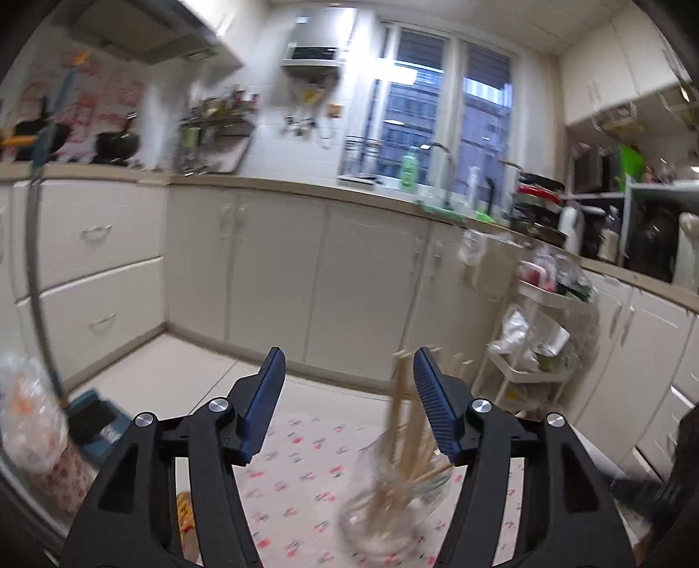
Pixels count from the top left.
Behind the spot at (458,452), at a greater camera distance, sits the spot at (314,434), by 246 millimeters.
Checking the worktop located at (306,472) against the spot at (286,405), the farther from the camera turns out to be the spot at (286,405).
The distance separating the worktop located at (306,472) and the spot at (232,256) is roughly 935 millimeters.
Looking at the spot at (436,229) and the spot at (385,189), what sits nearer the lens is the spot at (436,229).
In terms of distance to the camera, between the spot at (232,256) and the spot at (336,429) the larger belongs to the spot at (232,256).
